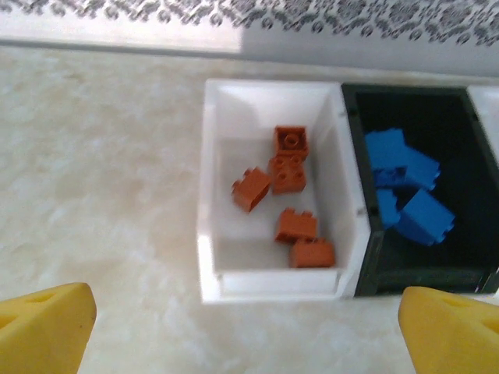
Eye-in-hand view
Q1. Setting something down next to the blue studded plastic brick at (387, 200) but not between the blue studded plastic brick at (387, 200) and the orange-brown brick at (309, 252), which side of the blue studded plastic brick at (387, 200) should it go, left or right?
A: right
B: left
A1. A: right

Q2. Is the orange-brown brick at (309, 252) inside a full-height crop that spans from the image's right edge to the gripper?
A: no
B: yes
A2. B: yes

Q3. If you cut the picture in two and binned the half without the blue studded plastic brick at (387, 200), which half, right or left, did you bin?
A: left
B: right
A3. A: left

